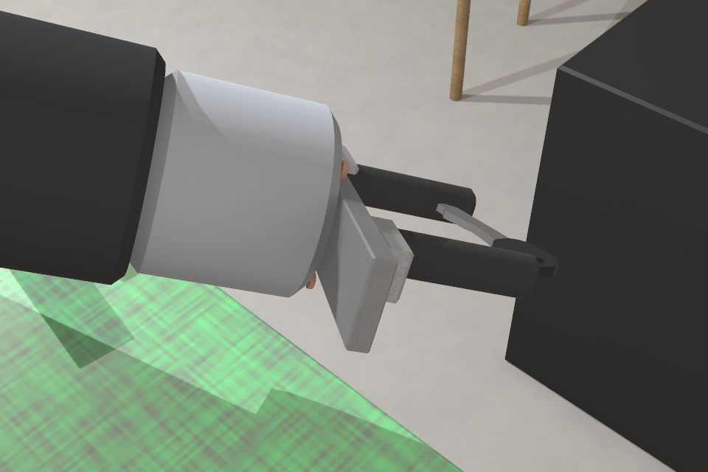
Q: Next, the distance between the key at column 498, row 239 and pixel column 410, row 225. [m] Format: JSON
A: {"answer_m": 1.440}
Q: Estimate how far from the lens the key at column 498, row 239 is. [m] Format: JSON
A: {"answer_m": 0.258}
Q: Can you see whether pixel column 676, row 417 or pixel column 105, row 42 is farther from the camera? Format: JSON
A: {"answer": "pixel column 676, row 417"}
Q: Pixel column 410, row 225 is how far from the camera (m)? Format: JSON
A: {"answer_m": 1.696}
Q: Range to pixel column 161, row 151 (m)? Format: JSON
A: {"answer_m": 0.208}
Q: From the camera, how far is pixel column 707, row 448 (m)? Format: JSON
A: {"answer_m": 1.226}
